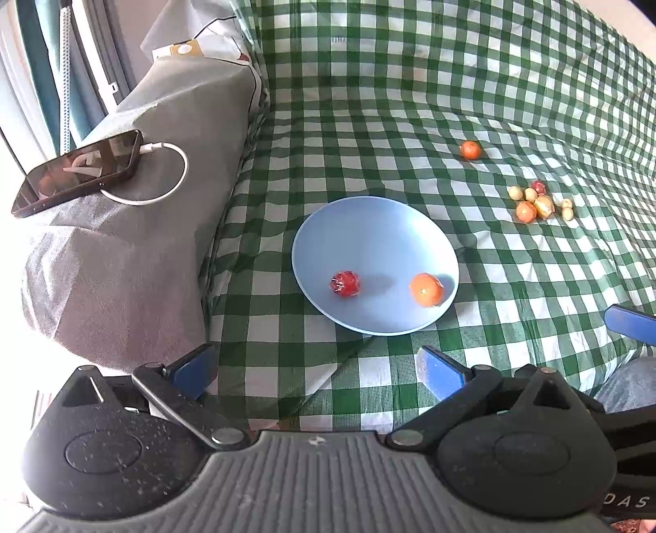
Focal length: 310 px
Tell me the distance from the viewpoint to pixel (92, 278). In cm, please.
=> 18.3
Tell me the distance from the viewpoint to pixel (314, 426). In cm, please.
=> 26.4
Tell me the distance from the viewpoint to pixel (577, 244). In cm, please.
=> 38.7
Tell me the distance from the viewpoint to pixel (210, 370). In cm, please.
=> 12.6
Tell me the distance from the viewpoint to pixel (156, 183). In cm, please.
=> 24.2
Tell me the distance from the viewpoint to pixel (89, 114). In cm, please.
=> 54.4
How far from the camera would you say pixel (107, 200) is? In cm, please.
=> 21.3
